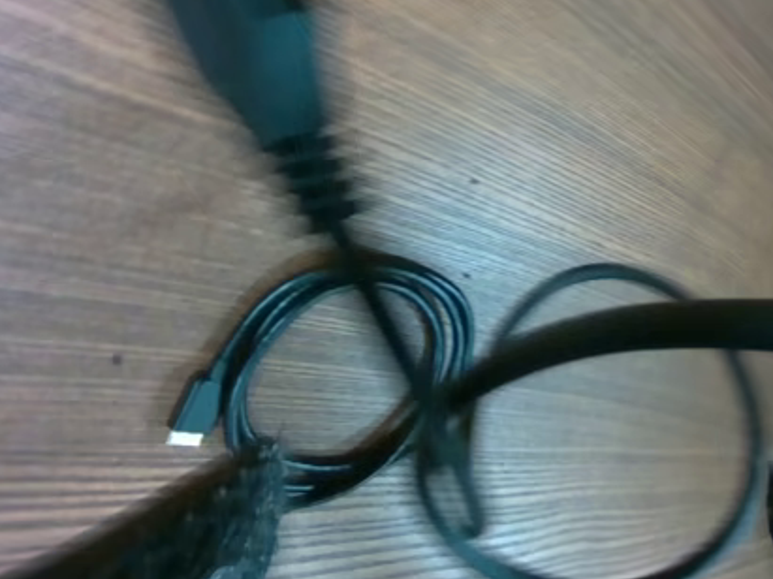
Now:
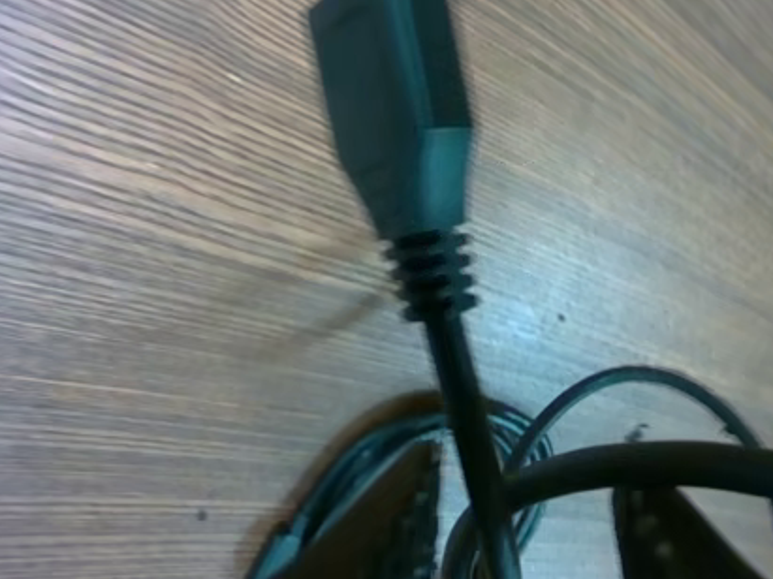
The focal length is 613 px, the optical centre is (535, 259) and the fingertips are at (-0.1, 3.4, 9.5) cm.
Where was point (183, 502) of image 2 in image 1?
[96, 346]
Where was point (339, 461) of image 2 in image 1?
[254, 311]
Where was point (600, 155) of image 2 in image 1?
[503, 16]
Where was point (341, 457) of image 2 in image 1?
[256, 308]
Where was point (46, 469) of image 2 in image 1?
out of view
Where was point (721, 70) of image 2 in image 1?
out of view
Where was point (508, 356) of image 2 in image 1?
[423, 218]
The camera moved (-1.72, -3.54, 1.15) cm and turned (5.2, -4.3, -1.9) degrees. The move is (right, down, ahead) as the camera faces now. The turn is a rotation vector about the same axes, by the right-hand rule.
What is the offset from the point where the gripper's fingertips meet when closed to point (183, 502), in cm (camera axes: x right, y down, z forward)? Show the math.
In image 1: (96, 346)
Lens distortion: small
Without the rotation = (96, 346) rotated by (-5.2, 4.3, 1.9) degrees = (153, 384)
Parallax in y = 384 - 502 = -118 px
Pixels from centre = 384 - 259 = 125 px
Depth = (focal length * move down - pixels from centre * move ahead) / parallax = (613 * (-3.54) - 125 * 1.15) / (-118) = (-2170.02 - 143.75) / (-118) = -2313.77 / (-118) = 19.6 cm
Right of the camera: about -11.4 cm
Down from the camera: about 7.9 cm
From the fingertips = (right, down, depth) - fingertips = (-11.4, 7.9, 19.6) - (-0.1, 3.4, 9.5) = (-11.3, 4.5, 10.1) cm
Between the fingers? no
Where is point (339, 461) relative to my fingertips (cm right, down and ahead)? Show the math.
In image 1: (254, 311)
Lens distortion: small
Without the rotation = (254, 311) rotated by (-5.2, 4.3, 1.9) degrees = (303, 357)
Parallax in y = 357 - 461 = -104 px
Pixels from centre = 357 - 259 = 98 px
Depth = (focal length * move down - pixels from centre * move ahead) / parallax = (613 * (-3.54) - 98 * 1.15) / (-104) = (-2170.02 - 112.7) / (-104) = -2282.72 / (-104) = 21.9 cm
Right of the camera = (x - centre x) * depth / focal length = (339 - 535) * 21.9 / 613 = -7.0 cm
Down from the camera = (y - centre y) * depth / focal length = (461 - 259) * 21.9 / 613 = 7.2 cm
From the fingertips = (right, down, depth) - fingertips = (-7.0, 7.2, 21.9) - (-0.1, 3.4, 9.5) = (-6.9, 3.8, 12.4) cm
Between the fingers? no
